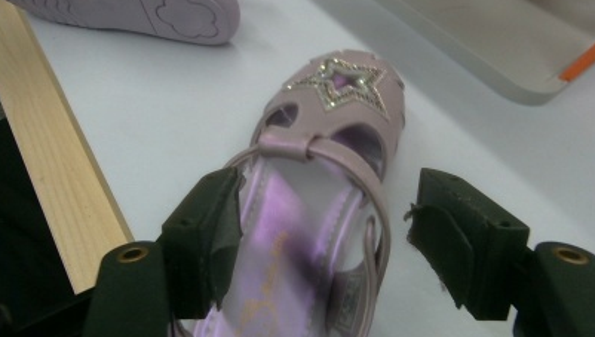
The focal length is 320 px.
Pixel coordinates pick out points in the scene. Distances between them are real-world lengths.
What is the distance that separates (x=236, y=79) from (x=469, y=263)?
0.177 m

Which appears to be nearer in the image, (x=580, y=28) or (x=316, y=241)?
(x=316, y=241)

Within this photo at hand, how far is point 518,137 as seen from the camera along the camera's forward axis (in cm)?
20.1

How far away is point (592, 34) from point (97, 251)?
1.215 feet

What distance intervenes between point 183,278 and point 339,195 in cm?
5.4

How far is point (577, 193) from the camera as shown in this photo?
0.601 ft

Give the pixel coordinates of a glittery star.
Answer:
[342,83]

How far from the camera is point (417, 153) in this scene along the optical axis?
19.0 centimetres

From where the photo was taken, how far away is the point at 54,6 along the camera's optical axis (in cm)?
20.6

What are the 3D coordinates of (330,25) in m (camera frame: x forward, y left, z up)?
(0.243, -0.025, 0.108)

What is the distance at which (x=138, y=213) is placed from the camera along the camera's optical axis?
16.1 centimetres

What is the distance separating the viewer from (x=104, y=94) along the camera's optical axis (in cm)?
19.8

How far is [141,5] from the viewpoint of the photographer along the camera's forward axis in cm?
19.2

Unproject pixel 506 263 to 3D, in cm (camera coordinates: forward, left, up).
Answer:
(6.9, -4.5, -2.0)

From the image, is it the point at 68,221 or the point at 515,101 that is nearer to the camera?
the point at 68,221

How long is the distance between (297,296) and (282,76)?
154mm

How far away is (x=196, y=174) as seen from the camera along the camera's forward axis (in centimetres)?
17.4

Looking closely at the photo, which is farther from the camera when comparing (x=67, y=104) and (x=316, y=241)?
(x=67, y=104)
